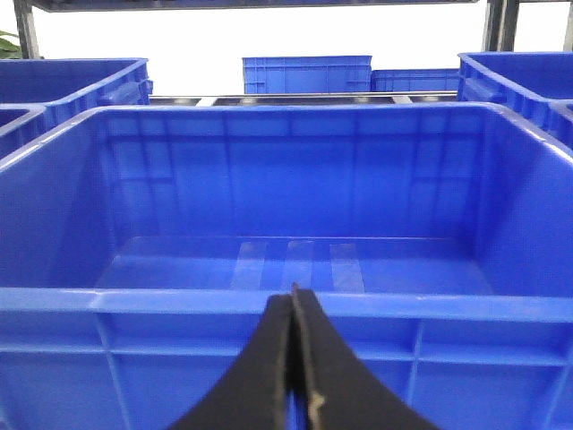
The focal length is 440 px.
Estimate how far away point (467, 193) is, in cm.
49.0
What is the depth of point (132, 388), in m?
0.215
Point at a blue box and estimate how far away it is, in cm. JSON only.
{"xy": [416, 80], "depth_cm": 179.4}
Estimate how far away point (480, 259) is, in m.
0.469
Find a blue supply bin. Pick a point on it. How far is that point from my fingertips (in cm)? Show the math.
Where the fingertips would meet: at (295, 325), depth ~ 11.7 cm
Blue supply bin: at (269, 75), depth ~ 148.4 cm
Ahead = object depth - fingertip depth = 148.4 - 11.7 = 136.7 cm
Right of the fingertips ~ -5.0 cm
Down from the fingertips ~ -46.5 cm
Straight-line distance = sqrt(ahead**2 + right**2 + down**2) = sqrt(136.7**2 + (-5.0)**2 + (-46.5)**2) = 144.5 cm
